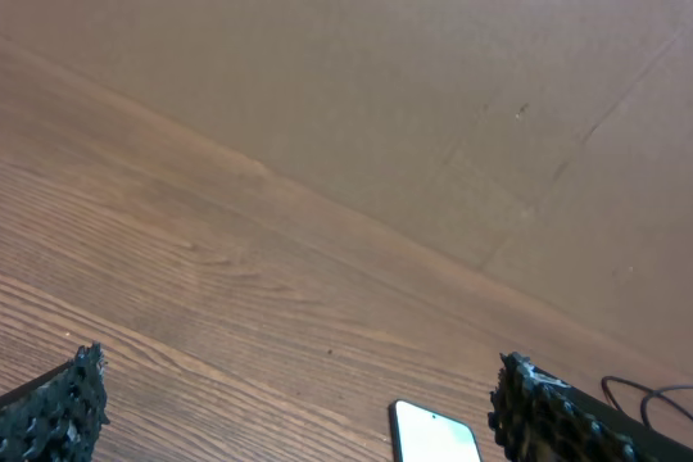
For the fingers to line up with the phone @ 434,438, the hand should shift 100 mm right.
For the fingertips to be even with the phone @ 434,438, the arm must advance 148 mm.
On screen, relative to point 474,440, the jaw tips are higher.
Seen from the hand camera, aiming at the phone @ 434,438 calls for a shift down.
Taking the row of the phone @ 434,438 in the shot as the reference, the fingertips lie above it.
